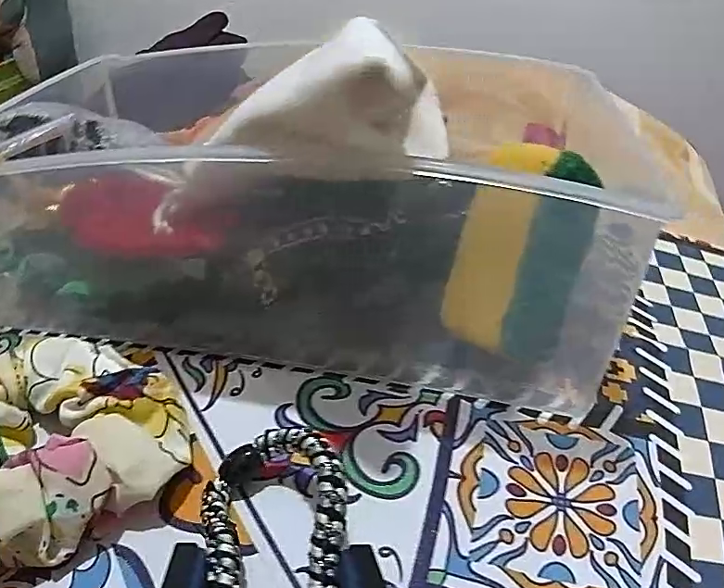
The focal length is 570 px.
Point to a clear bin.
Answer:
[581, 368]

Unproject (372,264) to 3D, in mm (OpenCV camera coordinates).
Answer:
(3, -8, 148)

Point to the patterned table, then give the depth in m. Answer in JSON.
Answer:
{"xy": [563, 497], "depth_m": 0.143}

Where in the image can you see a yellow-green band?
[516, 256]

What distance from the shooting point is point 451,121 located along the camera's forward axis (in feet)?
0.896

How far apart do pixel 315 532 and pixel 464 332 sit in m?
0.066

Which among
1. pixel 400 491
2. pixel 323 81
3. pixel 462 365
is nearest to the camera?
pixel 323 81

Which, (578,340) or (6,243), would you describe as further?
(6,243)

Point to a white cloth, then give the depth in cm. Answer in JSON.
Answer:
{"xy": [340, 99], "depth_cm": 11.9}

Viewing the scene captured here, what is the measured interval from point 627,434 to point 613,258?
0.064 metres

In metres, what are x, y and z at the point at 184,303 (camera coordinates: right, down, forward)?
(-0.054, 0.002, 0.171)

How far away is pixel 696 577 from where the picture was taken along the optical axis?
12.1 cm

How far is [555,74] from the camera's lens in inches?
9.70

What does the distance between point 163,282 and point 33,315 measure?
67 mm

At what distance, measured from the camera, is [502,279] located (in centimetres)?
14.1

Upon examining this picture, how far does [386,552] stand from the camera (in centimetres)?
12.7

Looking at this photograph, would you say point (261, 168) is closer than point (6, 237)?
Yes

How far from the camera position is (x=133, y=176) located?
0.143 m

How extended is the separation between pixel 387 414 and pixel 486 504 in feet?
0.131

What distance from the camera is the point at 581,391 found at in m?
0.158

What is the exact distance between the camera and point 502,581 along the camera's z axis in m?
0.121
